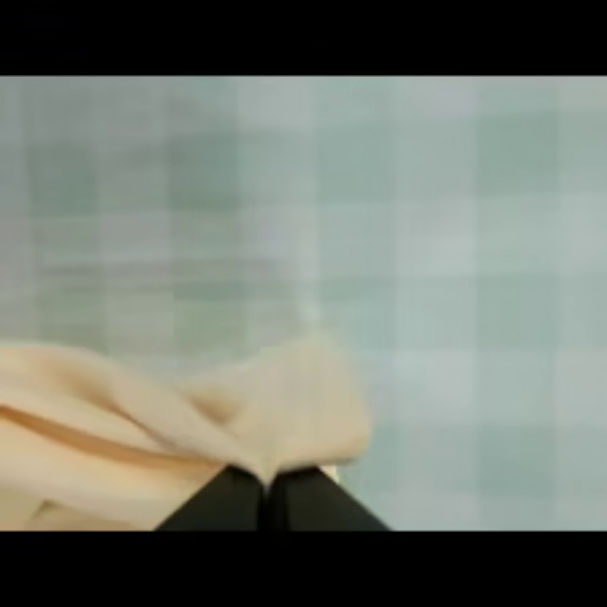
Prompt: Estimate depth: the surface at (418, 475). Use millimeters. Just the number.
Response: 334

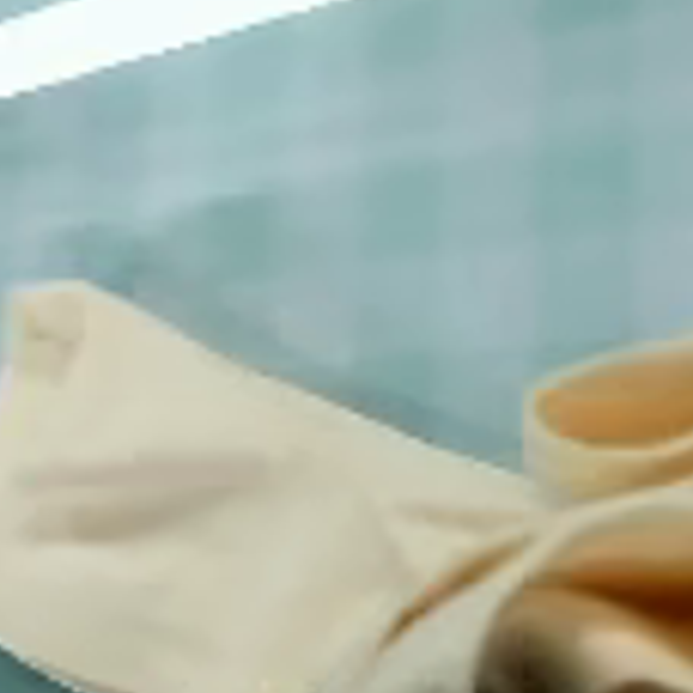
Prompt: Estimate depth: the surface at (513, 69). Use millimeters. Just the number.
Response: 537

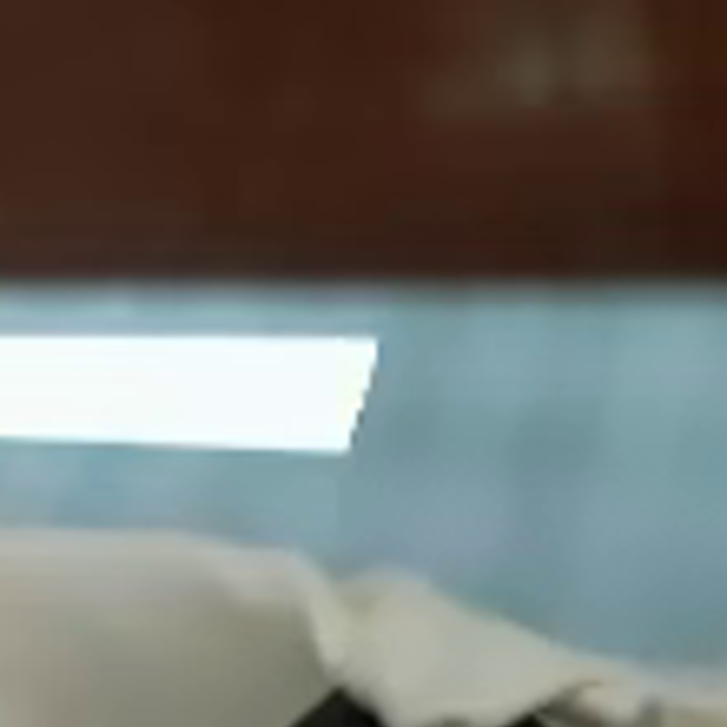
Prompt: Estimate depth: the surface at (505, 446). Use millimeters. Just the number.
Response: 545

